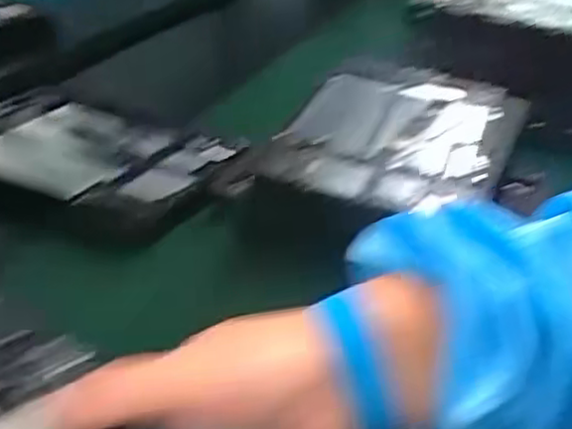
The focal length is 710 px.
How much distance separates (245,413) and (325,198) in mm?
211

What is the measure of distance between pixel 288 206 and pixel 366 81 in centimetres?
19.9

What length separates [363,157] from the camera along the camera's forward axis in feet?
1.669

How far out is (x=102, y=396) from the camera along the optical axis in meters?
0.269

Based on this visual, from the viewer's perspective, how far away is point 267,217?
0.483 metres

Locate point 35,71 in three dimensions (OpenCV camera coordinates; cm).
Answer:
(-29.9, -17.2, 88.6)

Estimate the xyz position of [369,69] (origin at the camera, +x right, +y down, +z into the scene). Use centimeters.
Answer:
(7.6, -13.2, 64.1)

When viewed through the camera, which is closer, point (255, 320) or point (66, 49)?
point (255, 320)

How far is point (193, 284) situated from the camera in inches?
20.63

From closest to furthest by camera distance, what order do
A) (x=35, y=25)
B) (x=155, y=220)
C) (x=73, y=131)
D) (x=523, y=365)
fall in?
(x=523, y=365), (x=155, y=220), (x=73, y=131), (x=35, y=25)

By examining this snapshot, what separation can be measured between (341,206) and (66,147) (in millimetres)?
266

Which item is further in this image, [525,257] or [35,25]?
[35,25]

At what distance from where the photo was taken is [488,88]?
2.061ft

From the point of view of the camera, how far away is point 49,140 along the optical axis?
61.3cm

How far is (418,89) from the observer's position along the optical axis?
61.9 cm

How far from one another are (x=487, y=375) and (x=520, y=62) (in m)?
0.459

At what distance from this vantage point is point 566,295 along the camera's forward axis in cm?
26.3

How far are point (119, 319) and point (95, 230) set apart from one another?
0.220 ft

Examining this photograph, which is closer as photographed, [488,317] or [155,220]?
[488,317]

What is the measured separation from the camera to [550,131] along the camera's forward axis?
64.5 cm

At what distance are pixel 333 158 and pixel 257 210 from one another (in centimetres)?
6.7

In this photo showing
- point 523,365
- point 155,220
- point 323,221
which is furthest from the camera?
point 155,220

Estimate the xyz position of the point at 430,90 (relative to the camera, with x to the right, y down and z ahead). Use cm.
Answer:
(12.7, -10.9, 61.7)
